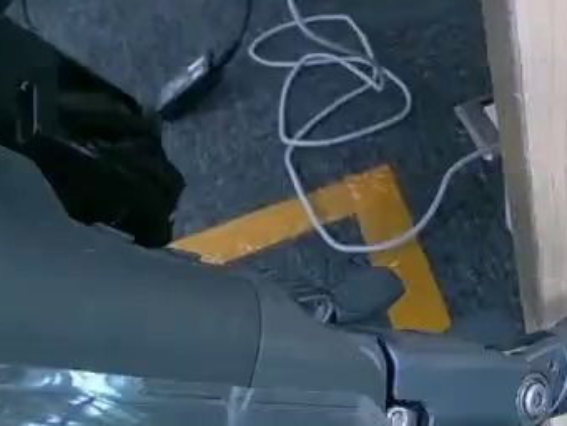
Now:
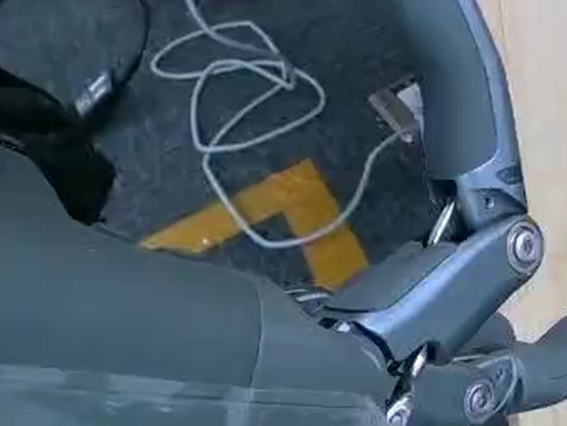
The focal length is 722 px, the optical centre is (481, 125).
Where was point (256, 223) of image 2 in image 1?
[329, 223]
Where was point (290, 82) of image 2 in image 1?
[378, 83]
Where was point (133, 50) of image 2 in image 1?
[234, 33]
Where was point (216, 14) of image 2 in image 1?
[317, 4]
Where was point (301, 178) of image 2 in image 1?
[378, 184]
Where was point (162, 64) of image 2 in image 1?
[259, 50]
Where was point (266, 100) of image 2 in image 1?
[354, 99]
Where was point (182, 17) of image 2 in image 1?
[281, 6]
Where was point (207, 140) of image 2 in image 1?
[291, 132]
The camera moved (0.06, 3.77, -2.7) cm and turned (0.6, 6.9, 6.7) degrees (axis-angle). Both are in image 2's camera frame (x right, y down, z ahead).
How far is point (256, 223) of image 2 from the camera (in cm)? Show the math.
In image 1: (329, 223)
Lens distortion: small
With the camera's turn undone = (329, 223) rotated by (-0.6, -6.9, -6.7) degrees = (249, 257)
Disparity in y = 257 - 223 = 34 px
Pixels from centre = 257 - 125 = 132 px
Depth = (focal length * move down - pixels from centre * move ahead) / disparity = (722 * 3.77 - 132 * (-2.7)) / 34 = (2721.94 - (-356.4)) / 34 = 3078.34 / 34 = 90.5 cm
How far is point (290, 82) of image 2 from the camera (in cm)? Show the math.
In image 1: (378, 83)
Lens distortion: small
With the camera's turn undone = (378, 83) rotated by (-0.6, -6.9, -6.7) degrees = (284, 107)
Disparity in y = 107 - 82 = 25 px
Pixels from centre = 107 - 125 = -18 px
Depth = (focal length * move down - pixels from centre * move ahead) / disparity = (722 * 3.77 - (-18) * (-2.7)) / 25 = (2721.94 - 48.6) / 25 = 2673.34 / 25 = 106.9 cm
